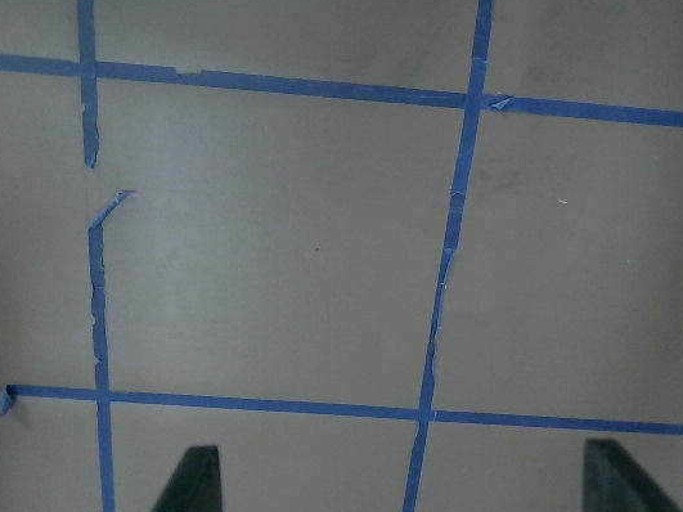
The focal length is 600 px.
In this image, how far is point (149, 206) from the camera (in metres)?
0.400

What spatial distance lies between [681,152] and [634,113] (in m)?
0.044

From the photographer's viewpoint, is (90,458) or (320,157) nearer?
(320,157)

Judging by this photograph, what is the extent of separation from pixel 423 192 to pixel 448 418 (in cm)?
18.2

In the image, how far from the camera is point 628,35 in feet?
1.197

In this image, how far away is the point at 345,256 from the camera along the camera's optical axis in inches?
16.31

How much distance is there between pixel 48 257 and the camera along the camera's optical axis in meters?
0.412

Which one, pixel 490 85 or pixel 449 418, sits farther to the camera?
pixel 449 418

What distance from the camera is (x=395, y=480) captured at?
48.2 centimetres

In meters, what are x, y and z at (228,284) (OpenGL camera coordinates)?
(-0.079, -0.020, -0.420)

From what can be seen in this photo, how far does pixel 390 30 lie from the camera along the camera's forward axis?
363mm

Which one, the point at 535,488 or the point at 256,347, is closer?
the point at 256,347

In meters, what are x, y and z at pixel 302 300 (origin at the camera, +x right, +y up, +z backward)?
(-0.027, -0.031, -0.425)

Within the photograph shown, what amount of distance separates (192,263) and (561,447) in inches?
12.54

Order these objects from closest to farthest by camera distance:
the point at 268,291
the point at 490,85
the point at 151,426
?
the point at 490,85 → the point at 268,291 → the point at 151,426

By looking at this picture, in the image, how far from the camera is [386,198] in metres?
0.400

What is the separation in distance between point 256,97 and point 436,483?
329 millimetres

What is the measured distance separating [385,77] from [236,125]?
0.327 ft

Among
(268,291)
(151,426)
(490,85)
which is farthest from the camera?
(151,426)

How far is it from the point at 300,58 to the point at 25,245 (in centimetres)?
22.5

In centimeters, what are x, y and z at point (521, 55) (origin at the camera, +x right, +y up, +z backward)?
(11.3, 12.5, -36.9)

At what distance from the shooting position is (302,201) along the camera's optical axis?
1.312 ft

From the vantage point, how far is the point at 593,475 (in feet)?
0.459
